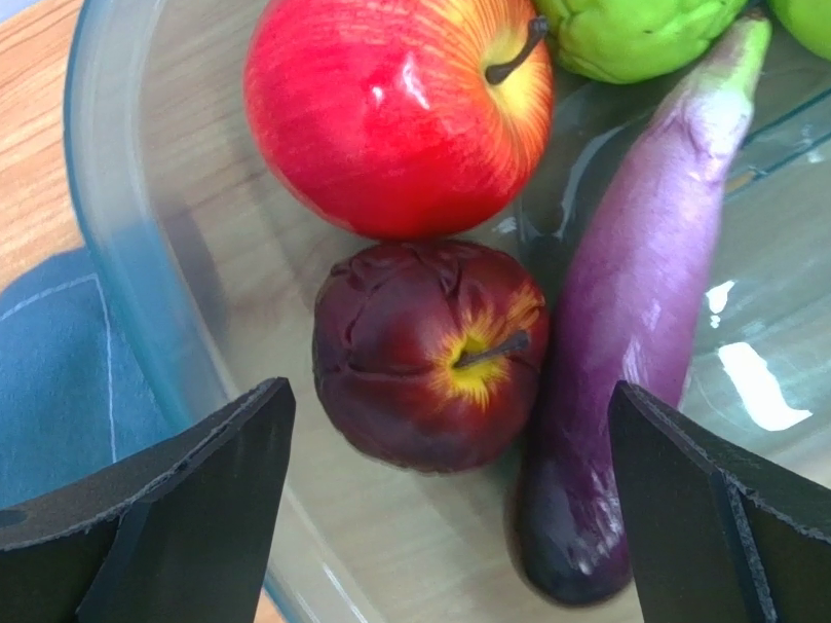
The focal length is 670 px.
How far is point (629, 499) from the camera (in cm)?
13.3
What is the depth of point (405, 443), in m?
0.16
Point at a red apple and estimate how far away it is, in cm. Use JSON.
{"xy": [399, 86], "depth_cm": 14.9}
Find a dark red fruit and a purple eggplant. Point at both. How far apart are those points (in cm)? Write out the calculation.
Dark red fruit: pixel (429, 356), depth ≈ 15.2 cm
Purple eggplant: pixel (630, 325), depth ≈ 17.0 cm
Gap in the image plane ≈ 5.1 cm
Depth gap = 17.0 - 15.2 = 1.8 cm
Straight-line distance = sqrt(gap in the image plane^2 + depth gap^2) = sqrt(5.1^2 + 1.8^2) = 5.4 cm
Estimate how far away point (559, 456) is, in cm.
17.9
